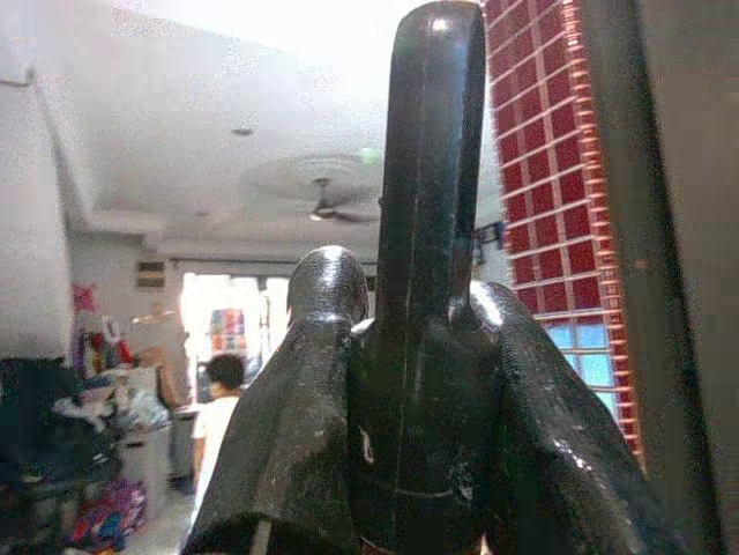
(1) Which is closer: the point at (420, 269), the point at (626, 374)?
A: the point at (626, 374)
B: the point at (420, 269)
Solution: B
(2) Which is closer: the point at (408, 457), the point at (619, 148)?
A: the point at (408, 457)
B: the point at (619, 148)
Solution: A
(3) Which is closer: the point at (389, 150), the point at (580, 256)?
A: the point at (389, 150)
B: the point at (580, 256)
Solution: A
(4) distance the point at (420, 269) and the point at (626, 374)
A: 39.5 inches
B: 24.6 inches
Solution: B
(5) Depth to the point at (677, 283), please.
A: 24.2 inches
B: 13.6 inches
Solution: A
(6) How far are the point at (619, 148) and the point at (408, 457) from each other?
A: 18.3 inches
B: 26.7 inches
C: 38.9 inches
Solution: B
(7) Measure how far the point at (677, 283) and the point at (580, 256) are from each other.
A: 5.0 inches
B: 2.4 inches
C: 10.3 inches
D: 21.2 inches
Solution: A
